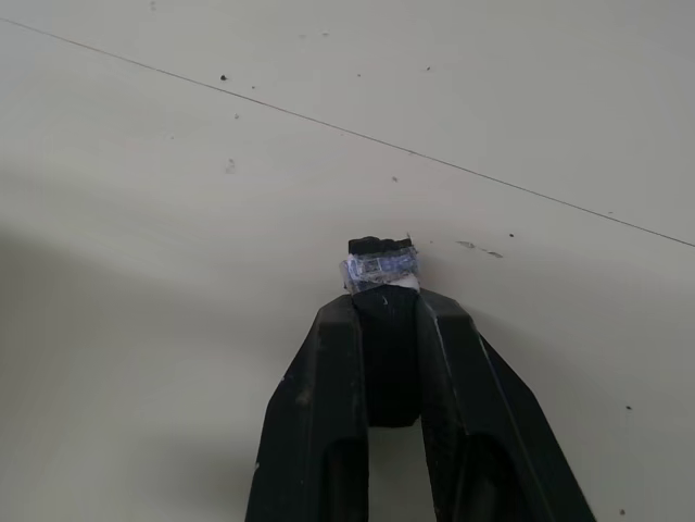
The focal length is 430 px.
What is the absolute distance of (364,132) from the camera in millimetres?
137

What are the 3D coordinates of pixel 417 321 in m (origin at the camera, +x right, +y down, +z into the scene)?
(0.015, 0.012, 0.088)

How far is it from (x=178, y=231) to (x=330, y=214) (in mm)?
44

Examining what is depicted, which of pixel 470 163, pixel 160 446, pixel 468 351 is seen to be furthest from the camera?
pixel 470 163

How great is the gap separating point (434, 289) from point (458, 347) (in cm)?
4.4

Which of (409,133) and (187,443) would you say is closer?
(187,443)

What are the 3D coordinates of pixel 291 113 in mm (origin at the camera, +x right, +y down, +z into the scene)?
(-16, -49, 142)

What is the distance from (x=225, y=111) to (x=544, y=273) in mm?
111

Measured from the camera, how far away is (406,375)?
88 millimetres

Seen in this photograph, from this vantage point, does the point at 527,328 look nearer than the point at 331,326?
No

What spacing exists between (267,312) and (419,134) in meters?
0.07

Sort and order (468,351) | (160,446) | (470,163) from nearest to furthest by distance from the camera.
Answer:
(468,351) < (160,446) < (470,163)

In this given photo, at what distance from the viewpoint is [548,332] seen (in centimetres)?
11.0

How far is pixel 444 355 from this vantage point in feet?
0.23

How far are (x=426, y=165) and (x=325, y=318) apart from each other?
0.07 m

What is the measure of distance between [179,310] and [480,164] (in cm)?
9.7

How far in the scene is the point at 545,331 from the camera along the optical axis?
110 millimetres

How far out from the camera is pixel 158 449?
9.6 centimetres

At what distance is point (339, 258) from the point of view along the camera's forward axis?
0.386 ft

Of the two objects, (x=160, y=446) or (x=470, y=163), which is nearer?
(x=160, y=446)

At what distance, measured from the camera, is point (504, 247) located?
12.0cm

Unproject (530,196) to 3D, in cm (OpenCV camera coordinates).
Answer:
(5.6, -1.9, 12.7)

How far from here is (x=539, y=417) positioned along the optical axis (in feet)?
0.21
